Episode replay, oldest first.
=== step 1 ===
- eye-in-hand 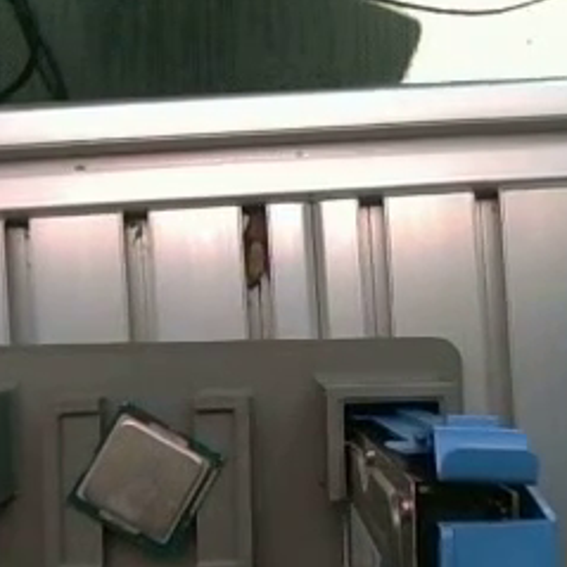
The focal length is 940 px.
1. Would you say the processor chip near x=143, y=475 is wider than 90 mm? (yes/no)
no
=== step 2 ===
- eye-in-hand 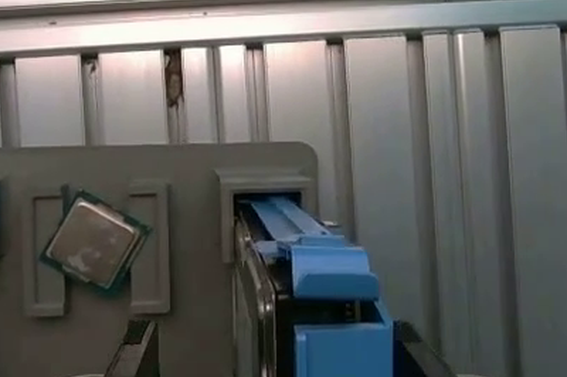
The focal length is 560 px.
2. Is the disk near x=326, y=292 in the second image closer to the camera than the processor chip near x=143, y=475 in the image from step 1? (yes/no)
yes
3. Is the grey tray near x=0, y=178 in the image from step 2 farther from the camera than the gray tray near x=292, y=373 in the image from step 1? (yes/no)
no
